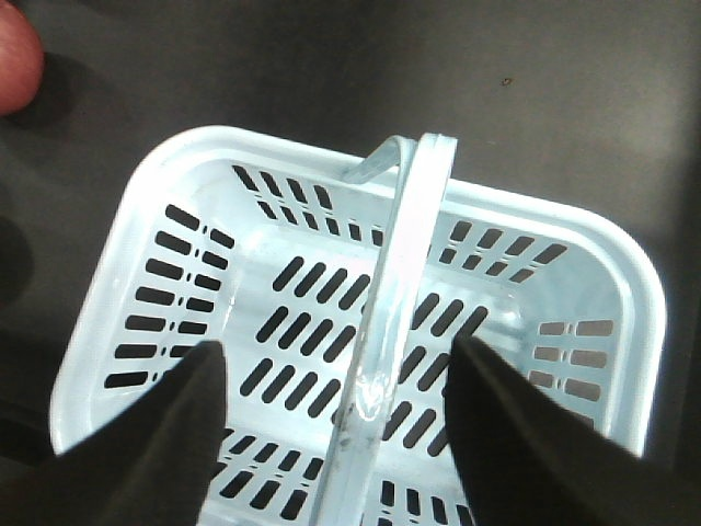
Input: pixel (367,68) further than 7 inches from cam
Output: yes
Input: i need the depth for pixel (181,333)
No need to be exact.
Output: about 14 inches
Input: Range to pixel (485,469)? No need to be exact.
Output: about 4 inches
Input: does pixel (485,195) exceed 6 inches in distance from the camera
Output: yes
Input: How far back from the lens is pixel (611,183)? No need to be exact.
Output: about 16 inches
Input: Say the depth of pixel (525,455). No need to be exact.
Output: about 3 inches
